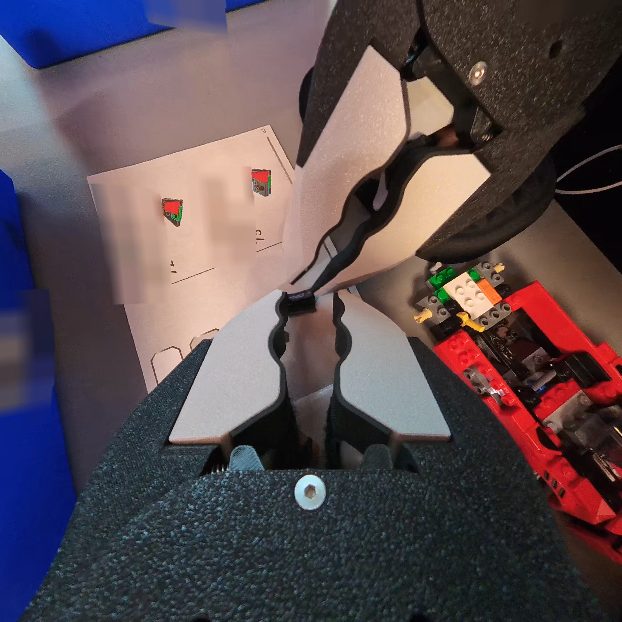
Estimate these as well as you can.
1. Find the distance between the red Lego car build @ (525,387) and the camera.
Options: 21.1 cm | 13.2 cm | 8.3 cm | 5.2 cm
13.2 cm
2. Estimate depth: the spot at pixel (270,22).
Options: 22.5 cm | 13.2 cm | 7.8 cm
22.5 cm
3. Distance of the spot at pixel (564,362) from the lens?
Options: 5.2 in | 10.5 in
5.2 in
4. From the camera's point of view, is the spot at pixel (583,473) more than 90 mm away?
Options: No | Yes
Yes
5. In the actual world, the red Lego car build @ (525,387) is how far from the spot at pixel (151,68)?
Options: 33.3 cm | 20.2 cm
33.3 cm
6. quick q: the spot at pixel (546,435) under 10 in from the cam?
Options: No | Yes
Yes
